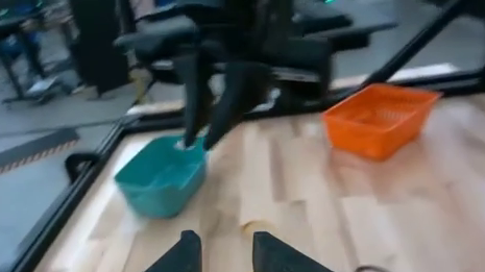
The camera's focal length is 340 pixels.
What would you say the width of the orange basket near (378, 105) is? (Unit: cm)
16.7

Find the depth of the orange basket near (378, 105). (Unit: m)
0.600

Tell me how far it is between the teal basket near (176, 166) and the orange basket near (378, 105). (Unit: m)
0.375

